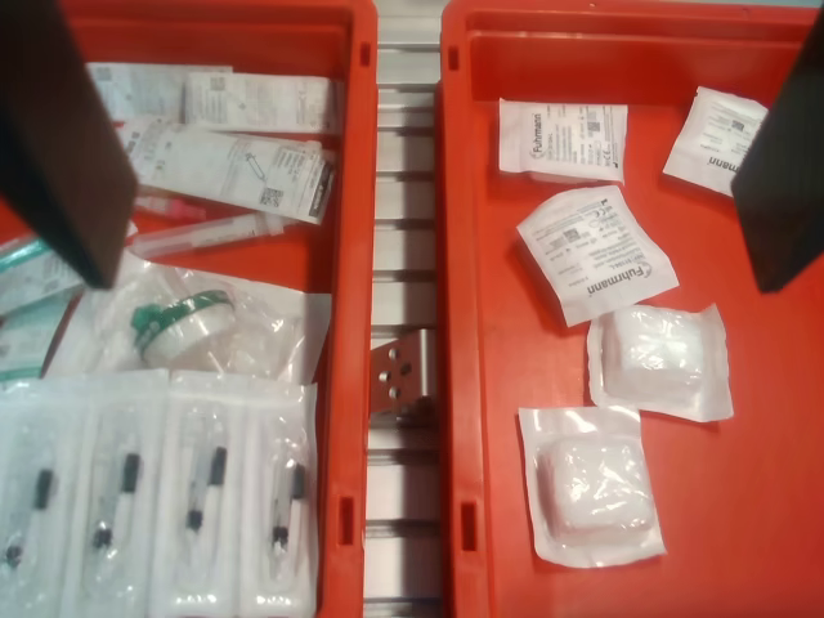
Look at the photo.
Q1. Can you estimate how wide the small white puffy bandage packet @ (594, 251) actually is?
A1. I'd say 6.8cm.

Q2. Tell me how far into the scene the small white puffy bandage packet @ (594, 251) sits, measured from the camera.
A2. Somewhere near 48.0cm.

